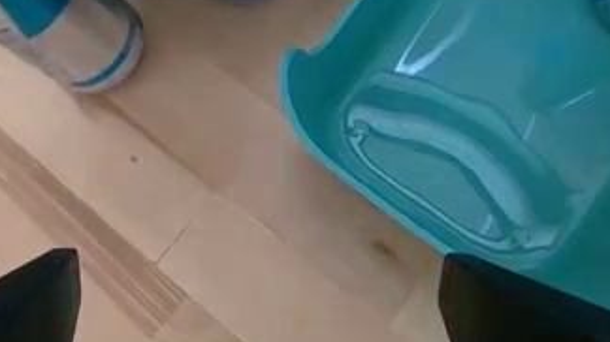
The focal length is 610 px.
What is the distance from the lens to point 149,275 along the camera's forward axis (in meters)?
0.28

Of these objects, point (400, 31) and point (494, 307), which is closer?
point (494, 307)

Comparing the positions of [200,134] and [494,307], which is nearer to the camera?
[494,307]

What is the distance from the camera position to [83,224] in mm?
287

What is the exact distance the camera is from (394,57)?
0.969 ft

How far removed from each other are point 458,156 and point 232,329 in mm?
128

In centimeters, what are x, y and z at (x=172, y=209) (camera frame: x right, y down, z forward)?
(-6.4, 1.9, 28.7)

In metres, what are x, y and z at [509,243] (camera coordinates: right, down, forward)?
(0.085, 0.031, 0.278)

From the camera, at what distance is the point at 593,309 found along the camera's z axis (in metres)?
0.09

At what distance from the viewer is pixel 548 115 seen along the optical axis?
0.29 meters

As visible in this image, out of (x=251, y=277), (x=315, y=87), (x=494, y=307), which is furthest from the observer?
(x=251, y=277)

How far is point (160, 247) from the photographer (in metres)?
0.28

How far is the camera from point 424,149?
0.29 metres

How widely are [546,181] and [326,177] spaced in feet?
0.31

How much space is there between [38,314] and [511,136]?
245 millimetres

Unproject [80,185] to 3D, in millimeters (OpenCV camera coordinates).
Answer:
(-112, 7, 291)

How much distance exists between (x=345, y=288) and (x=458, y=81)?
0.11m

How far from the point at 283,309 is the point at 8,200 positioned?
14.7cm

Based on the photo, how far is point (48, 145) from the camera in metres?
0.29

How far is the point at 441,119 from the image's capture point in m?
0.29

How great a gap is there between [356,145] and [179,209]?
0.288 ft

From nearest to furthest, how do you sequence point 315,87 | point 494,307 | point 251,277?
point 494,307, point 315,87, point 251,277

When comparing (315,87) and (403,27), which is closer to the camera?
(315,87)
